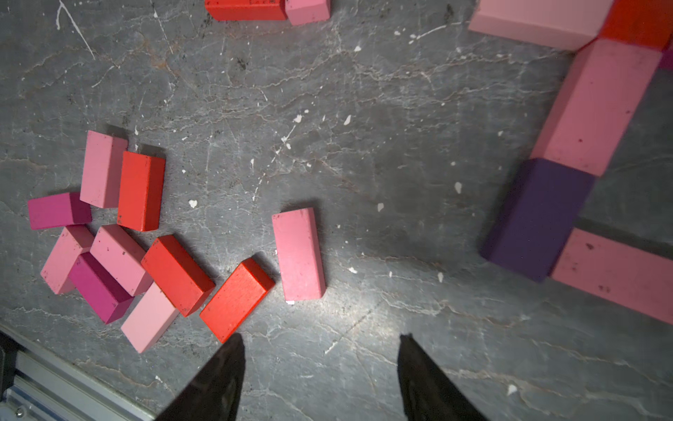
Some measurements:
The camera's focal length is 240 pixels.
> What is the depth value of the point at x=476, y=385 in millimeters? Format: JSON
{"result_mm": 157}
> In this picture, how far from the camera is the point at x=396, y=190 in millimeters? Format: JSON
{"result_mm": 163}
> What is the distance between the camera and the point at x=284, y=24 in millimeters? Format: JSON
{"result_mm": 175}
> Out of the point at x=489, y=115 and the point at x=276, y=197, which is closer in? Format: JSON
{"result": "point at x=489, y=115"}
> Can you tell how far the point at x=388, y=313 is from the camera in millimeters? Format: JSON
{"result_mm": 168}
> camera to the point at x=267, y=344 distance pls
Give it in millimeters. Format: JSON
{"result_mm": 193}
